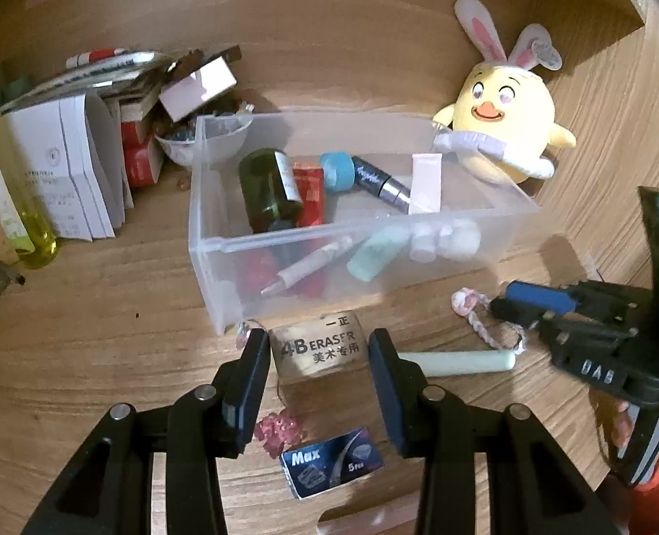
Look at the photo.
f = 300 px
Relative to the camera, the wooden desk at (81, 346) sits at a depth of 14.4 cm.
Pixel (234, 201) lies at roughly 26.0 cm from the camera.
The camera sees pixel (123, 265) at a depth of 19.5 cm.
